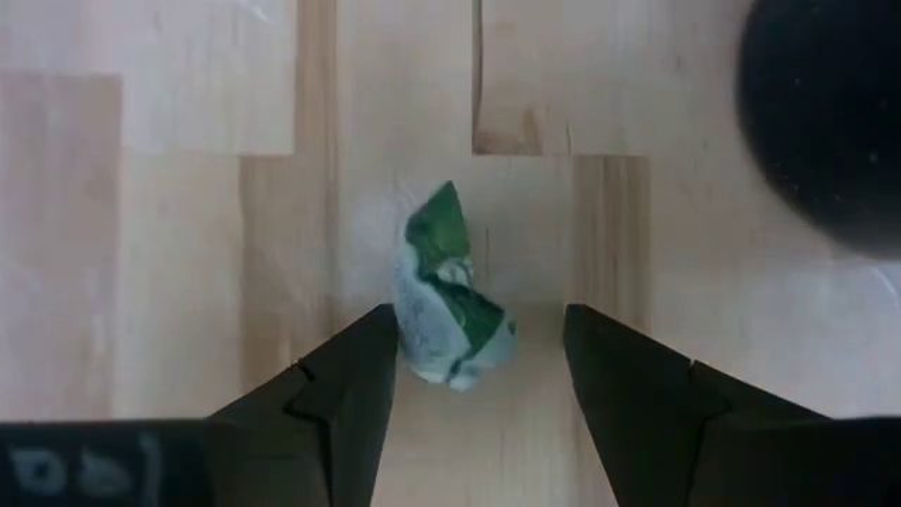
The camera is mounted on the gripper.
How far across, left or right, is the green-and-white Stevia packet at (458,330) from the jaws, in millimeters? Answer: 8 to the left
